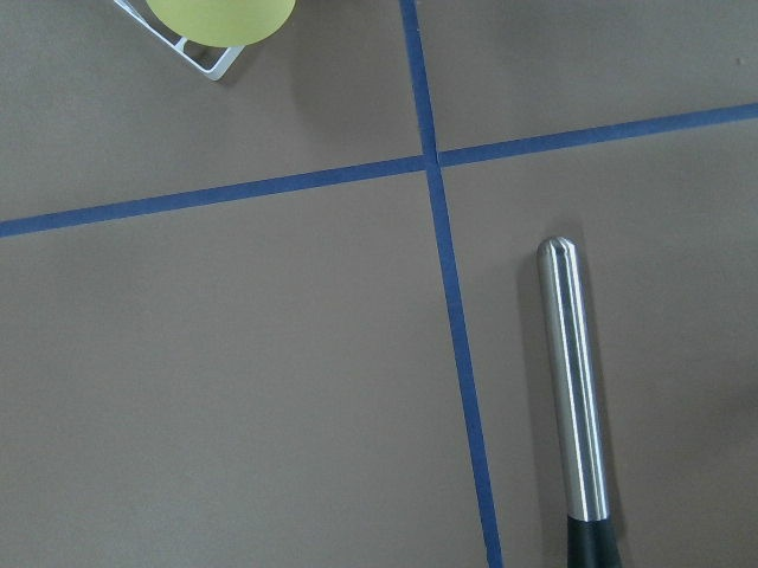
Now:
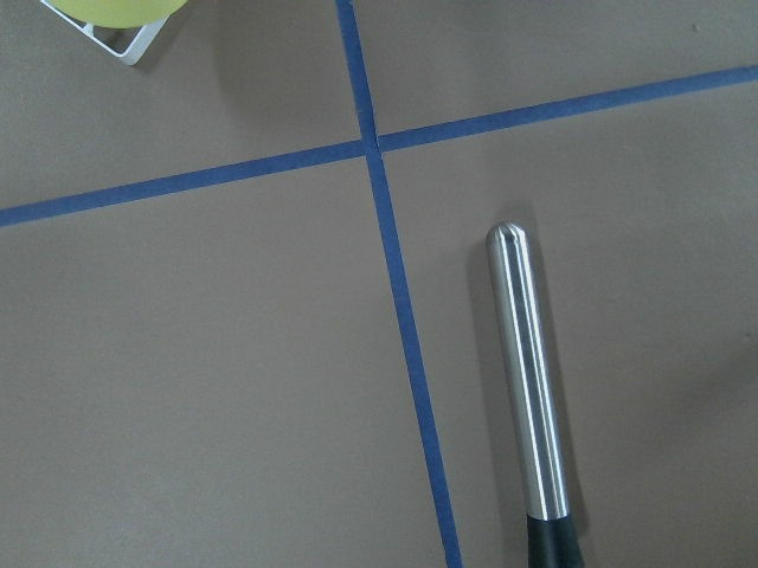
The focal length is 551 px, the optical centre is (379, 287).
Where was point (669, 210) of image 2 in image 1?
[711, 230]
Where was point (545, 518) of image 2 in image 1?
[585, 519]
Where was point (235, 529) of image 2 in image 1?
[288, 517]
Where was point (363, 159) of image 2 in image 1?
[423, 173]
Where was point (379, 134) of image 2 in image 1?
[439, 150]
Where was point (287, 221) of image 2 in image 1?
[350, 228]
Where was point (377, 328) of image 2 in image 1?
[430, 331]
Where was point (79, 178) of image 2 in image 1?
[162, 181]
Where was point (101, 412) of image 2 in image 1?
[169, 399]
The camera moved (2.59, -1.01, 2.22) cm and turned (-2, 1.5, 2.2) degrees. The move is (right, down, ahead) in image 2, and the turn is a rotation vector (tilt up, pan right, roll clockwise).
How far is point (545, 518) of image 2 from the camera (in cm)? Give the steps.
Match in image 1: (585, 519)
Lens distortion: small
Corrected for the turn = (585, 519) rotated by (2, -1.5, -2.2) degrees = (574, 487)
Shift in y = 487 - 518 = -31 px
Pixels from centre = 487 - 287 = 200 px
Depth = (focal length * move down - pixels from centre * move ahead) / shift = (551 * (-1.01) - 200 * 2.22) / (-31) = (-556.51 - 444) / (-31) = -1000.51 / (-31) = 32.3 cm
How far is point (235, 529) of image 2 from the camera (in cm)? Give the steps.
Match in image 1: (288, 517)
Lens distortion: small
Corrected for the turn = (288, 517) rotated by (2, -1.5, -2.2) degrees = (283, 499)
Shift in x = 283 - 235 = 48 px
Pixels from centre = 283 - 379 = -96 px
Depth = (focal length * move right - pixels from centre * move ahead) / shift = (551 * 2.59 - (-96) * 2.22) / 48 = (1427.09 - (-213.12)) / 48 = 1640.21 / 48 = 34.2 cm
